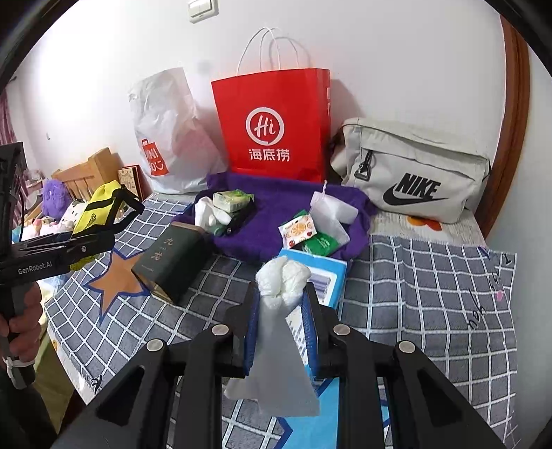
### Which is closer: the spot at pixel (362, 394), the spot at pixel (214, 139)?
The spot at pixel (362, 394)

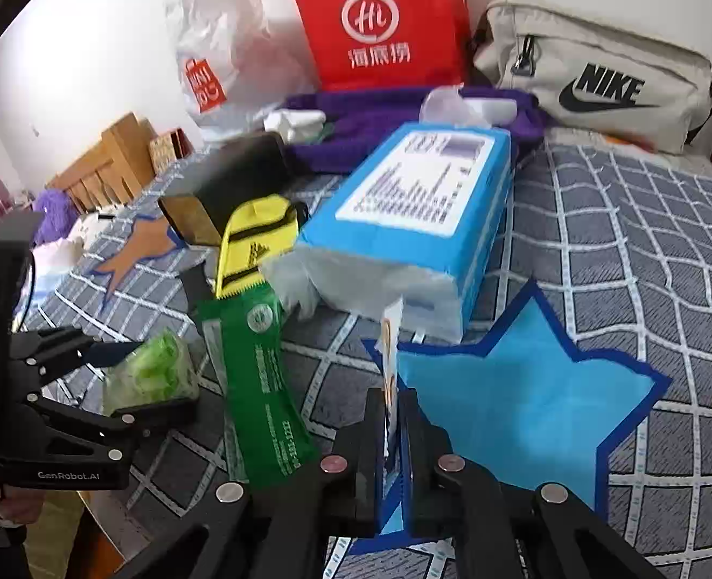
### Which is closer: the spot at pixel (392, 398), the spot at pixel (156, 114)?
The spot at pixel (392, 398)

